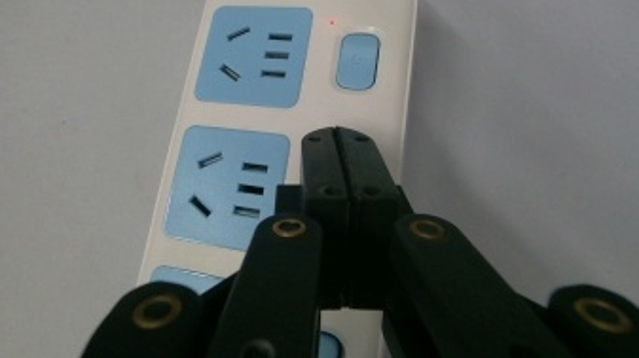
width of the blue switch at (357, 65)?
11 millimetres
